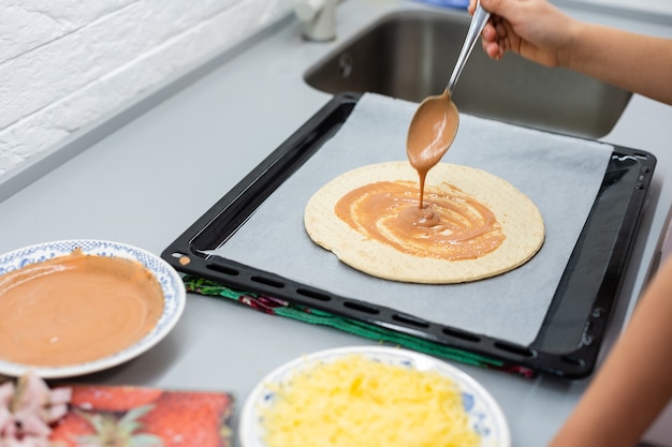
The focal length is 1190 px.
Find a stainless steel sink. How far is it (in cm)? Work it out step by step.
Pixel: (482, 82)
Edges: (337, 49), (621, 110)
Size in pixels = √((621 − 337)² + (110 − 49)²) = 290 px
Real size ≈ 43.0 cm
Distance from the camera = focal length × real size / size in pixels = 1190 × 43.0 / 290 = 176.4 cm
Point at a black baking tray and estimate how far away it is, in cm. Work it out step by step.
Pixel: (569, 299)
Edges: (191, 226), (621, 282)
Size in pixels = √((621 − 191)² + (282 − 226)²) = 434 px
Real size ≈ 42.1 cm
Distance from the camera = focal length × real size / size in pixels = 1190 × 42.1 / 434 = 115.4 cm
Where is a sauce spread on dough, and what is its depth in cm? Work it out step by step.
Pixel: (423, 225)
Edges: (337, 204), (502, 236)
Size in pixels = √((502 − 337)² + (236 − 204)²) = 168 px
Real size ≈ 17.6 cm
Distance from the camera = focal length × real size / size in pixels = 1190 × 17.6 / 168 = 124.7 cm
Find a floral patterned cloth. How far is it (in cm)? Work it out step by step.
Pixel: (345, 326)
Edges: (184, 281), (535, 374)
Size in pixels = √((535 − 184)² + (374 − 281)²) = 363 px
Real size ≈ 33.6 cm
Distance from the camera = focal length × real size / size in pixels = 1190 × 33.6 / 363 = 110.1 cm
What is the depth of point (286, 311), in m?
1.107
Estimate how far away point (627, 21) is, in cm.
174.1
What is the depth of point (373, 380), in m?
0.997
